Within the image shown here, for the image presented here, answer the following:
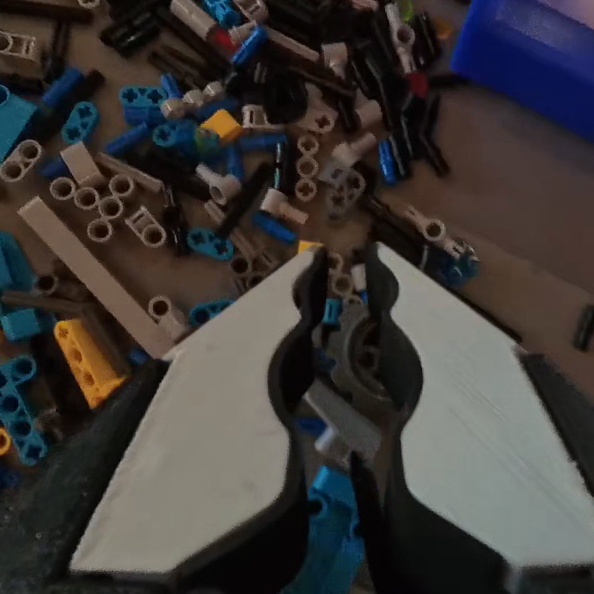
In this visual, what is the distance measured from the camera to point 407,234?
0.606 ft

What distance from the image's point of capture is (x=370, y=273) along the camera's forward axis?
0.132m

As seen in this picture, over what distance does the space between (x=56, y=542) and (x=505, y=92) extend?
0.536ft

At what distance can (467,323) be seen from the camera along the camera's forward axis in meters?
0.100

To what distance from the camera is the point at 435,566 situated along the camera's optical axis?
0.225 feet

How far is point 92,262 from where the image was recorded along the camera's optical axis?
0.181 meters

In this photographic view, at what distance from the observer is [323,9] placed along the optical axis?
19.3cm

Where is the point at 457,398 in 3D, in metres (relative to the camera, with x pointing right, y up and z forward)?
(0.026, -0.016, 0.083)

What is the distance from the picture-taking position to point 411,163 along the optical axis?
19.2 cm

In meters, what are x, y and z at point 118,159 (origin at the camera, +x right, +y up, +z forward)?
(-0.057, 0.045, 0.190)

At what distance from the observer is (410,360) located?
9.4 centimetres

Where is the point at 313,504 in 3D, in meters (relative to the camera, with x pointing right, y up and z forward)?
(0.006, -0.065, 0.172)

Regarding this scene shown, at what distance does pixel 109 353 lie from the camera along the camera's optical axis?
17.7 centimetres
